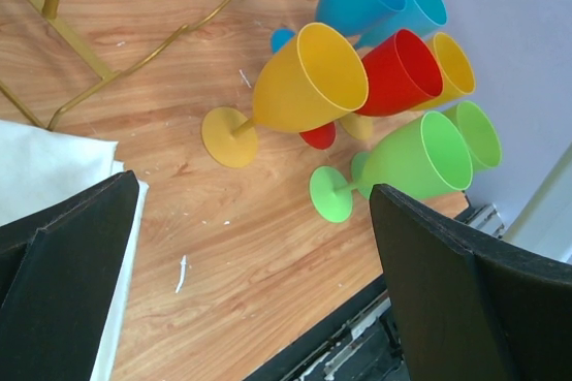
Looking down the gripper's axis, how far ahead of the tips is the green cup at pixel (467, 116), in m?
around 0.246 m

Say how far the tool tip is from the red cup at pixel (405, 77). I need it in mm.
around 310 mm

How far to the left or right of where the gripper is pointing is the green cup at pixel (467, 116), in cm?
right 24.6 cm

